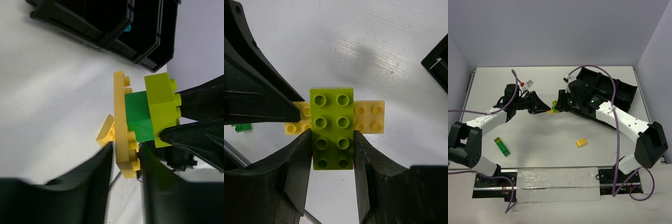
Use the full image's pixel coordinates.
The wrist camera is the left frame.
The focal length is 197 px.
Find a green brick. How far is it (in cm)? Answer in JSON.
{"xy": [139, 119], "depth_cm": 14.3}
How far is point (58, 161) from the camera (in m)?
0.294
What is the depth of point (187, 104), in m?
0.184
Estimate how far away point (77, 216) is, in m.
0.061
